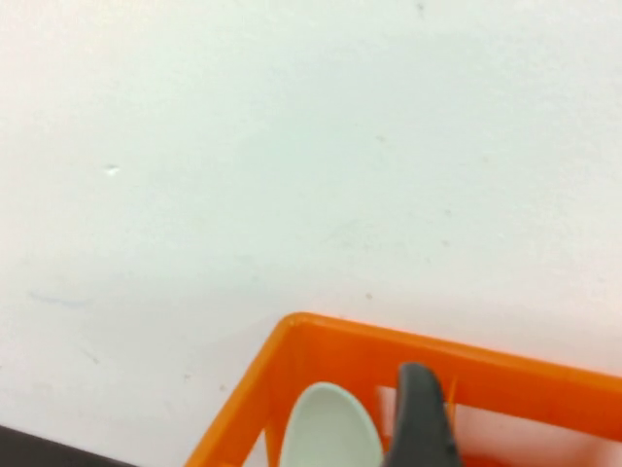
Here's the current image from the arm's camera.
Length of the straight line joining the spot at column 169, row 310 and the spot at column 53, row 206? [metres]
0.074 metres.

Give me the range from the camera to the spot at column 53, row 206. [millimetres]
283 millimetres.

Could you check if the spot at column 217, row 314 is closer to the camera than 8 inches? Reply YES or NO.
NO.

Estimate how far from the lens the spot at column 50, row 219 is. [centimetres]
28.8 centimetres.

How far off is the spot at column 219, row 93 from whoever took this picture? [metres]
0.223 metres.

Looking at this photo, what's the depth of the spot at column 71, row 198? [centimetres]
27.8 centimetres.

